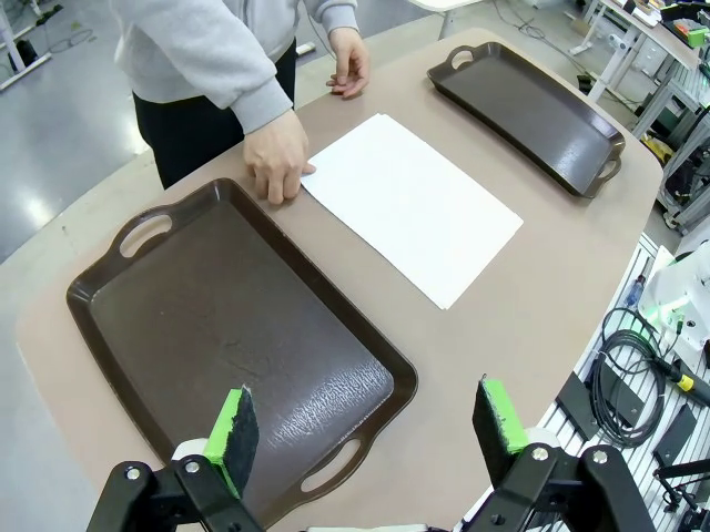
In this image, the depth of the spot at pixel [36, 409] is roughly 1.080 m.
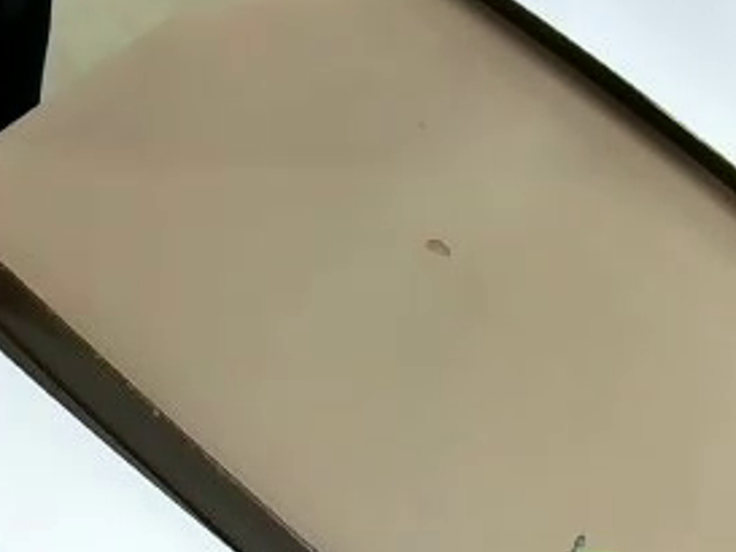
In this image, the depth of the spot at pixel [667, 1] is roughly 0.733 m.
